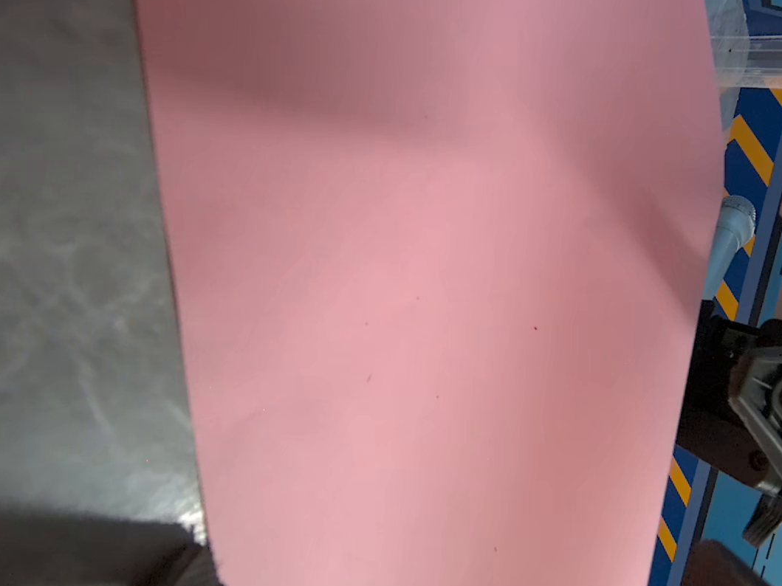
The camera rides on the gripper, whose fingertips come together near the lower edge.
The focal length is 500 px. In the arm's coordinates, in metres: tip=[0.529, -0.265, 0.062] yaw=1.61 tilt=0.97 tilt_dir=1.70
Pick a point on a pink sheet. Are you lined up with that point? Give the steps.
Pink sheet: pixel (422, 29)
Spot straight below the gripper: (321, 485)
Error right in the image ≈ 0.038 m
Error up in the image ≈ 0.091 m
Image right, in the arm's axes = (cos(yaw), sin(yaw)) = (cos(1.61), sin(1.61)) = (-0.039, 0.999)
Image up, in the arm's axes = (-sin(yaw), cos(yaw)) = (-0.999, -0.039)
Move = error right × image right + error up × image up = 0.038 × (-0.039, 0.999) + 0.091 × (-0.999, -0.039) = (-0.092, 0.034) m
New position = tip + move = (0.529, -0.265) + (-0.092, 0.034) = (0.437, -0.231) m
Distance to move = √((-0.092)² + 0.034²) = 0.098 m
Lined up (within 0.02 m)? 0.098 ≥ 0.02, so no
